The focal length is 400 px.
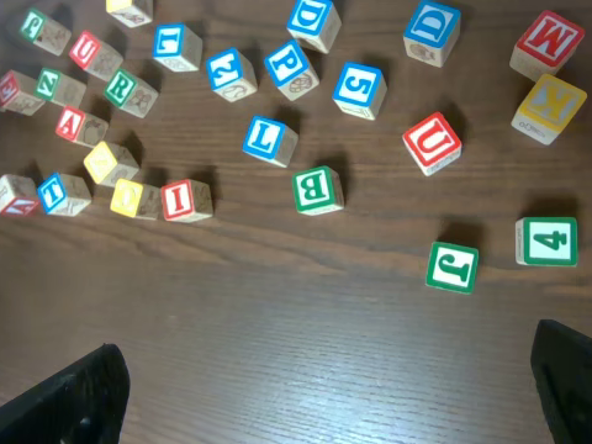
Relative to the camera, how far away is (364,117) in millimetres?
319

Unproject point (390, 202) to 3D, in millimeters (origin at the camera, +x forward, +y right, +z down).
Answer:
(308, 74, -15)

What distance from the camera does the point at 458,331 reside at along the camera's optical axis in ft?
0.93

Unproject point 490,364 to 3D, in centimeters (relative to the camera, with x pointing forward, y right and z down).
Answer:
(27.4, 13.7, 10.0)

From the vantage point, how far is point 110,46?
16.17 inches

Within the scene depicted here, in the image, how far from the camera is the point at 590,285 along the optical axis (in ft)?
0.84

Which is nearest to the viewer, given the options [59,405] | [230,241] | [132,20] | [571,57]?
[59,405]

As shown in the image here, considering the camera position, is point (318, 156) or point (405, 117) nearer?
point (405, 117)

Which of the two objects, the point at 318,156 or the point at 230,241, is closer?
the point at 318,156

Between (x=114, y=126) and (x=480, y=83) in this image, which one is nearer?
(x=480, y=83)

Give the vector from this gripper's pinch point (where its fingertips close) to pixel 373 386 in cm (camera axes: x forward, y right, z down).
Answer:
(20.7, 5.5, 9.1)

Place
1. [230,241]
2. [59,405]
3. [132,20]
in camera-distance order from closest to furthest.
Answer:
[59,405], [230,241], [132,20]

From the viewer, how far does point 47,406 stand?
7.2 centimetres

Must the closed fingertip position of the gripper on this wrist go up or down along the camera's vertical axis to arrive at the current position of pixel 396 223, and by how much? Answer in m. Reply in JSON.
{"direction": "up", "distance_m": 0.033}

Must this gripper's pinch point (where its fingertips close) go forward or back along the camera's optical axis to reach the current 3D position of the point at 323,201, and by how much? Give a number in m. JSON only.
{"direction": "forward", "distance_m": 0.201}

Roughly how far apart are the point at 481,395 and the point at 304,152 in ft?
0.75

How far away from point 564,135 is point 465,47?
97mm

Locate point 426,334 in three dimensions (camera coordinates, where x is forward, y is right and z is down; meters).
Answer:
(0.291, 0.096, 0.083)

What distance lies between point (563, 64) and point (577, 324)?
182 millimetres

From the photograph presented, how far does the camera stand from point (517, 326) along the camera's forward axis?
0.27 meters

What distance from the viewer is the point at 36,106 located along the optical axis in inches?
17.78

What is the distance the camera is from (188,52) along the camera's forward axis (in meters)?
0.36

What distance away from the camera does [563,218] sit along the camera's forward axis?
0.785 ft

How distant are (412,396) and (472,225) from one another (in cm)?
13.4

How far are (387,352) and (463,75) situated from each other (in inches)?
8.55

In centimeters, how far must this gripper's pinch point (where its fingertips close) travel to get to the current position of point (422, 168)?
22.1

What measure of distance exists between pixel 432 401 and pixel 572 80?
24.9cm
